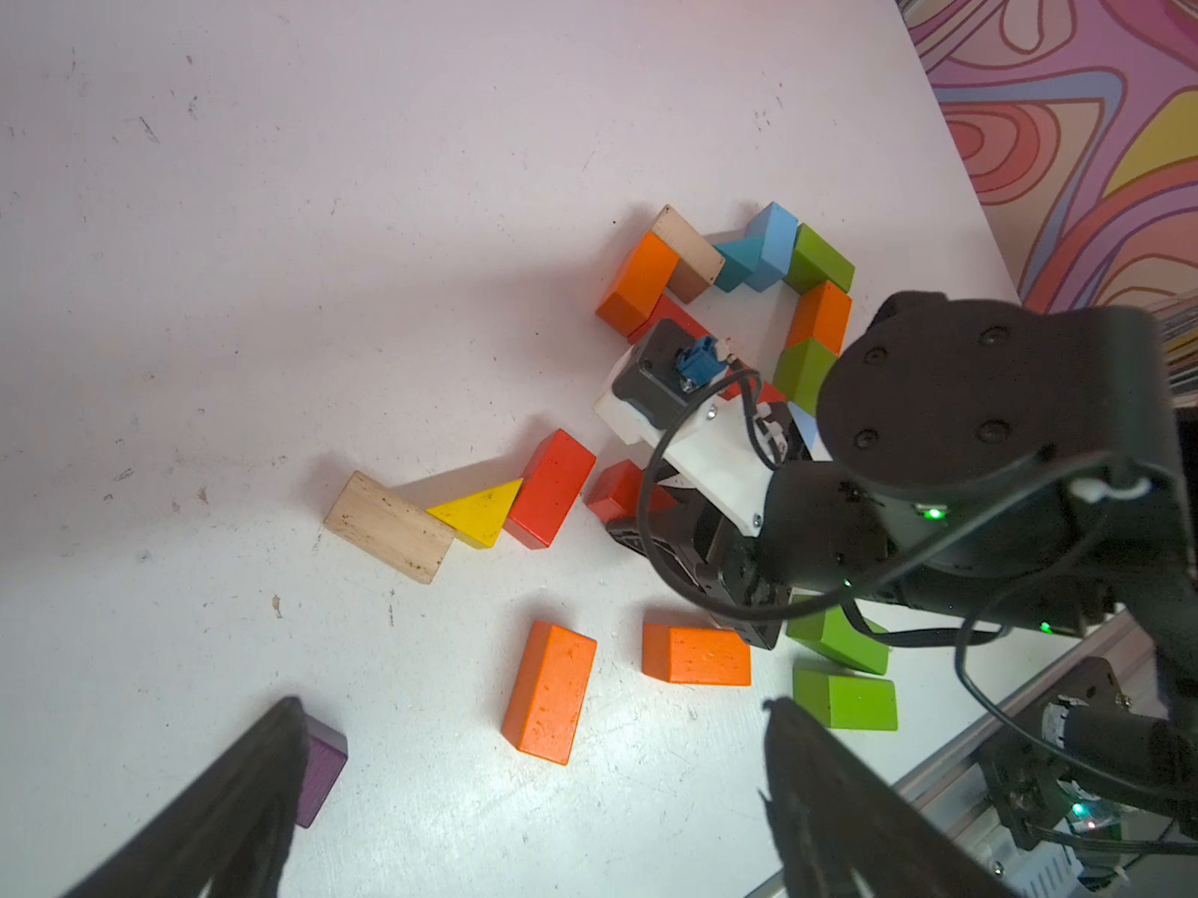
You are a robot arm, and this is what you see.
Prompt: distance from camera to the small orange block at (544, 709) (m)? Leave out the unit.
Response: 0.258

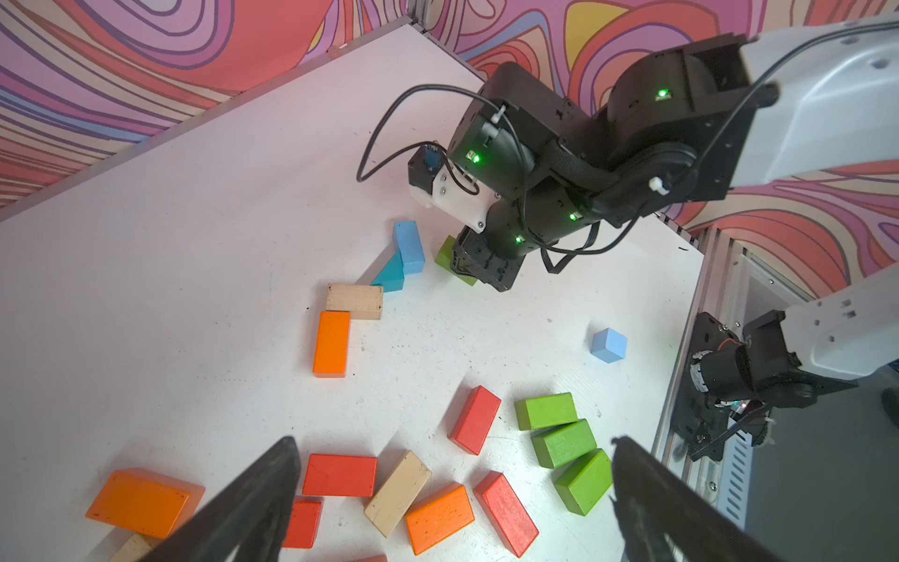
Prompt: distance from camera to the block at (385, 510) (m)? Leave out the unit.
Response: 0.273

